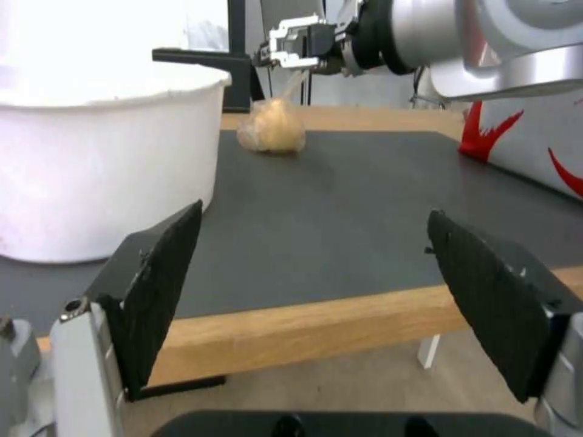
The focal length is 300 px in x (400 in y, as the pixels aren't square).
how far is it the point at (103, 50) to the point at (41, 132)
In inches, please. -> 24.8 inches
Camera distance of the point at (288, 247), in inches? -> 9.8 inches
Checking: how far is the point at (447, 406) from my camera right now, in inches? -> 42.0 inches
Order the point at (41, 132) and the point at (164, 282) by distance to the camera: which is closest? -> The point at (164, 282)
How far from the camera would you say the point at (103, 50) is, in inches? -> 26.4 inches
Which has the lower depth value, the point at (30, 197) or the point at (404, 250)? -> The point at (30, 197)
